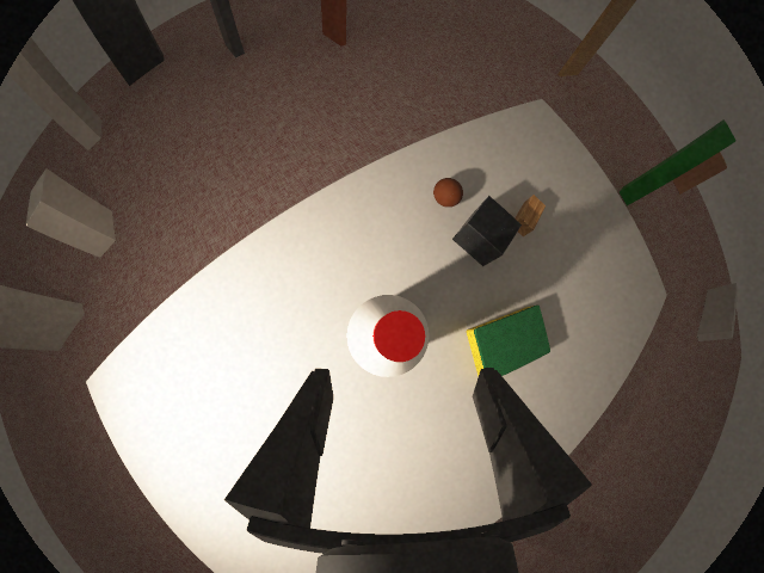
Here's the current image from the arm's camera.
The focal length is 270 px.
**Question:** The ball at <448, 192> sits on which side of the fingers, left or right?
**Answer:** right

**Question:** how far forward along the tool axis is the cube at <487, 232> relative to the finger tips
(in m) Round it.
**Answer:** 0.22 m

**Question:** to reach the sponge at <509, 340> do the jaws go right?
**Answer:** yes

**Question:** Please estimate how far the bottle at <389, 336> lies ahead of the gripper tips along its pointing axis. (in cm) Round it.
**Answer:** 4 cm

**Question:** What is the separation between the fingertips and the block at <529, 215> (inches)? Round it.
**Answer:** 14 in

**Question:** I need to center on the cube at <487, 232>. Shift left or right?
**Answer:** right

